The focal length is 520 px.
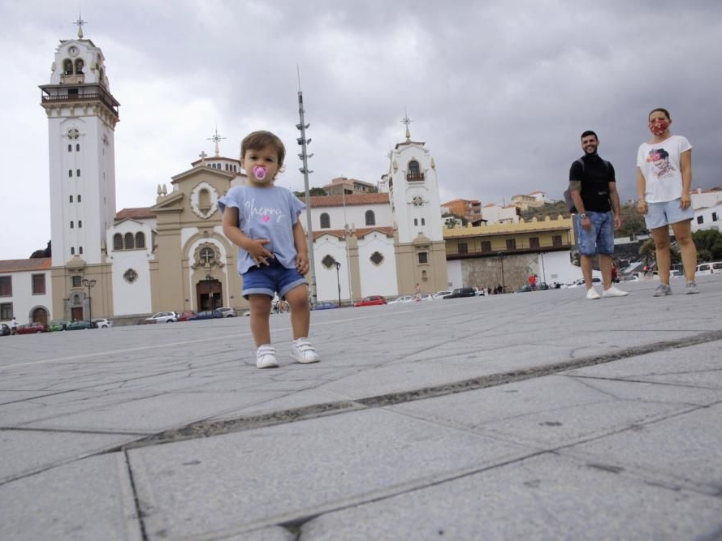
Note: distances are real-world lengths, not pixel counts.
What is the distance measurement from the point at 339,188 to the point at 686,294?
70091 millimetres

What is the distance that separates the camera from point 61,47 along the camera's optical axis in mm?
46006

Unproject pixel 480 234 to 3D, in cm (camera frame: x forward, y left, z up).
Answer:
(5257, -1206, 370)

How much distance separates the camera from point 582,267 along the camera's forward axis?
6971 mm

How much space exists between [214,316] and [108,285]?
35.3ft

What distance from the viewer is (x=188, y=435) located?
129cm

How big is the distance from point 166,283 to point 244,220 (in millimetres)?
42297

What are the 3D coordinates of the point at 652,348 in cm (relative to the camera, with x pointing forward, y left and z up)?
(199, -112, -30)

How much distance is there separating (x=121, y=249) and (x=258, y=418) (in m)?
46.2

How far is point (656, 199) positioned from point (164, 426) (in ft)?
18.1

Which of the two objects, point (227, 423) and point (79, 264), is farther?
point (79, 264)

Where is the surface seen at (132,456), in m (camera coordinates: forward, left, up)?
(1.13, 0.49, -0.40)

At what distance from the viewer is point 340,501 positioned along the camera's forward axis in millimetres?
792

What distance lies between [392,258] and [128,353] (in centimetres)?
4071

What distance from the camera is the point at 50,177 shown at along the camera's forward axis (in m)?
43.6

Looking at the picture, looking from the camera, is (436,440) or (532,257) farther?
(532,257)

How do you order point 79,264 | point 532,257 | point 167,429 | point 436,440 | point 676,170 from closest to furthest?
point 436,440, point 167,429, point 676,170, point 79,264, point 532,257

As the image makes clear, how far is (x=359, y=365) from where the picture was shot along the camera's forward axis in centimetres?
241

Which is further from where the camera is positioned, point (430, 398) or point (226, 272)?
point (226, 272)

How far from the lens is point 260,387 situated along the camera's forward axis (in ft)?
6.58

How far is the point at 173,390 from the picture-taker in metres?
2.11

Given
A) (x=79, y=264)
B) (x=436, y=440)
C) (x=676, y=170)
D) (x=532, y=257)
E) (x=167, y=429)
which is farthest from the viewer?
(x=532, y=257)

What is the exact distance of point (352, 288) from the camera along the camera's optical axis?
146ft
